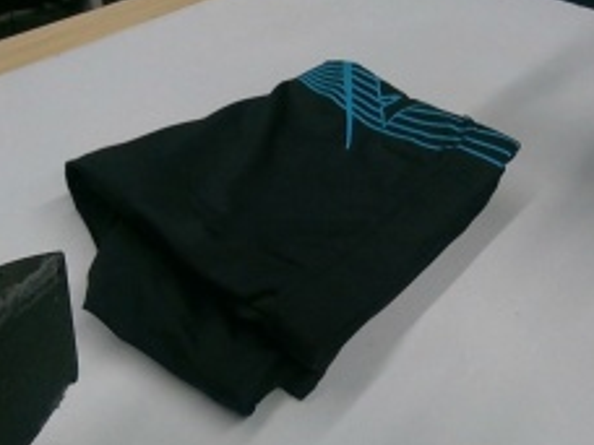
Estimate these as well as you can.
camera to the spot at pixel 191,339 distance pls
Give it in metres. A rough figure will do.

0.22 m

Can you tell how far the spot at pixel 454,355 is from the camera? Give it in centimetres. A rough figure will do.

24 cm

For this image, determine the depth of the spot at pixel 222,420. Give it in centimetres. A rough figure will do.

22 cm

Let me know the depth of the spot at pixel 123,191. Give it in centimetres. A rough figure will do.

26 cm

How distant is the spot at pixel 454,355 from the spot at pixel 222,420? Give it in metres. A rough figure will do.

0.10 m

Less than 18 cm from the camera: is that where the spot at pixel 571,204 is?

no

